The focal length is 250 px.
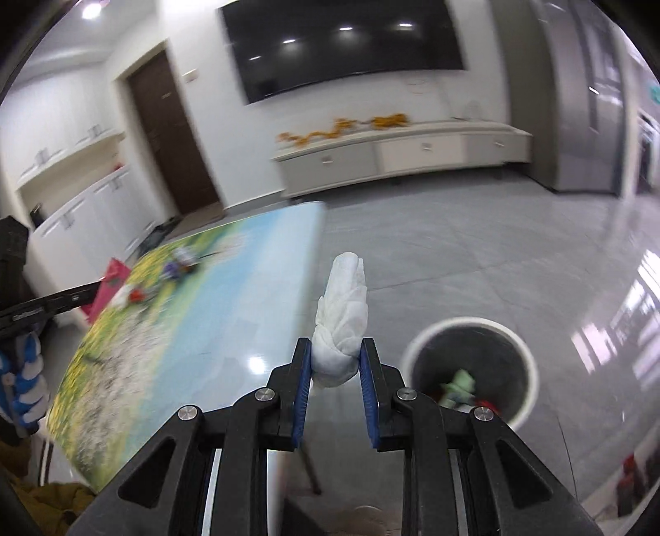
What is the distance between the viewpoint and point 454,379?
0.51 meters

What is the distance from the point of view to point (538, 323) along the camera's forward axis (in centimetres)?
62.9

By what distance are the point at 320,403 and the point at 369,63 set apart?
6.054 feet

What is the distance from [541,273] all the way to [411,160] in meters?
1.04

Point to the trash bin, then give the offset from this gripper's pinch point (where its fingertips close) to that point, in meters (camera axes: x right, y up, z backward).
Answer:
[472,369], offset (0.303, -0.159, -0.350)

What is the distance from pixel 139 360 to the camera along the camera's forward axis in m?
0.28

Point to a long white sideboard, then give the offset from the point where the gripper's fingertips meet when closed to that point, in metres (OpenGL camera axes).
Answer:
(396, 159), offset (0.384, 0.798, -1.304)

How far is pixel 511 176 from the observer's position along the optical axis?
1481 mm

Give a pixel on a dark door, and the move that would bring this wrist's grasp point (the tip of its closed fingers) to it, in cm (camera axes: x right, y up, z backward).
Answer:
(171, 136), offset (-173.5, 157.0, -183.6)

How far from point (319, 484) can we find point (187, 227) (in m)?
2.43

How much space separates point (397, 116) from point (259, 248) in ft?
4.89

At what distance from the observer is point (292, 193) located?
1567mm

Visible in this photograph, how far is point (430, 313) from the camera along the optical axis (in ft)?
2.60

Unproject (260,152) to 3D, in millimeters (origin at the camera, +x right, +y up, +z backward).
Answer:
(-552, 945, -1650)

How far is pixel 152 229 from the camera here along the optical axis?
7.450 ft

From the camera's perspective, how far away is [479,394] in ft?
1.52

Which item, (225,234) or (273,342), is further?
(225,234)

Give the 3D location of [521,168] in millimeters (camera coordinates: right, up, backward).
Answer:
(1472, 886, -1462)

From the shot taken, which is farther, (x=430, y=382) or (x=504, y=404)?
(x=430, y=382)

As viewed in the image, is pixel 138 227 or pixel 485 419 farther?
pixel 138 227

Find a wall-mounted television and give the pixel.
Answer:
(351, 45)

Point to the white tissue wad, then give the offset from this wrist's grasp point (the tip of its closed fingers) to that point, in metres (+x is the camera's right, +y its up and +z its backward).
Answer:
(342, 326), offset (0.002, 0.016, 0.017)
